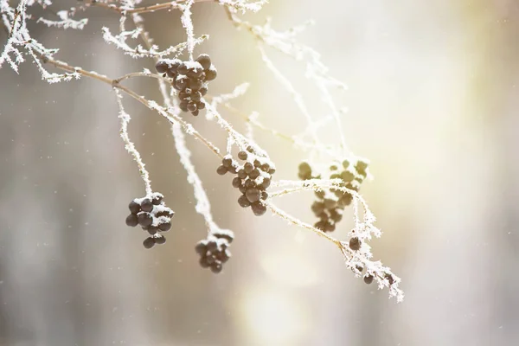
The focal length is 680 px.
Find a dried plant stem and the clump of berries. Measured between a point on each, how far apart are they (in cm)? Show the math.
Dried plant stem: at (137, 98), depth ≈ 41.7 cm
Clump of berries: at (332, 195), depth ≈ 50.0 cm
Offset in the image plane ≈ 14.2 cm
Depth offset = 50.0 - 41.7 = 8.3 cm
Total distance = √(offset in the image plane² + depth offset²) = √(14.2² + 8.3²) = 16.4 cm
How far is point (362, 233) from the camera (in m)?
0.41
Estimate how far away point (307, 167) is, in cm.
51.4
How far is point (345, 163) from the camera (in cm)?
47.7
